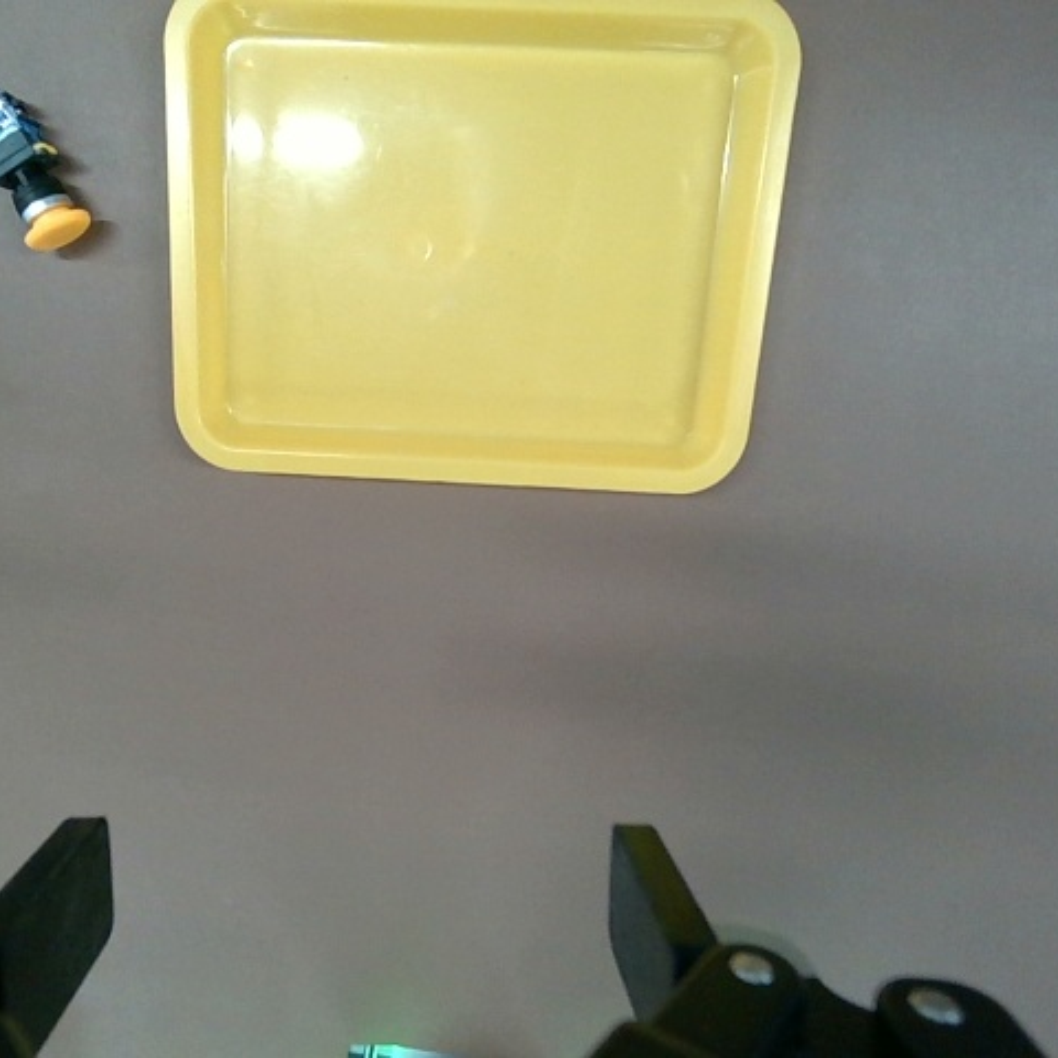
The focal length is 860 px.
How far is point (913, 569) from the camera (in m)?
0.535
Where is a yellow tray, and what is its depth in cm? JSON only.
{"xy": [486, 452], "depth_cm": 51.9}
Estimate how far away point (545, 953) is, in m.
0.612
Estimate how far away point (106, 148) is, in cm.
49.3
